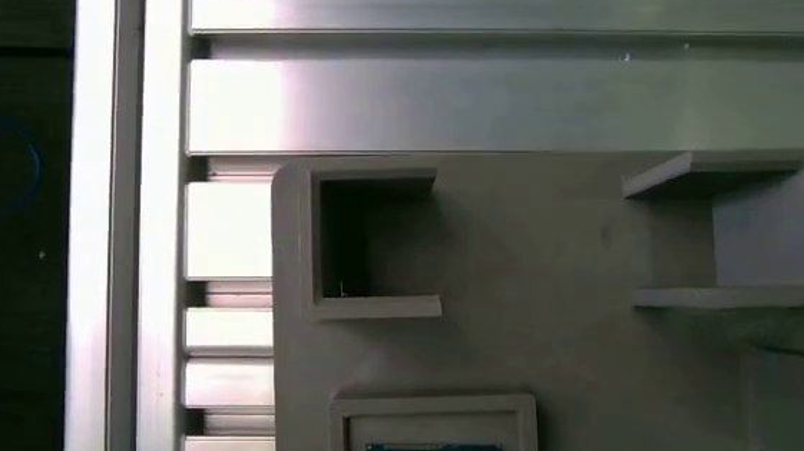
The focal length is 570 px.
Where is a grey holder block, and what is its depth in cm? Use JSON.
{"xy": [740, 228], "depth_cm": 16.0}
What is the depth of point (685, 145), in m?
0.18
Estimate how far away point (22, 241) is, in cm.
103.5
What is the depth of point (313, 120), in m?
0.18
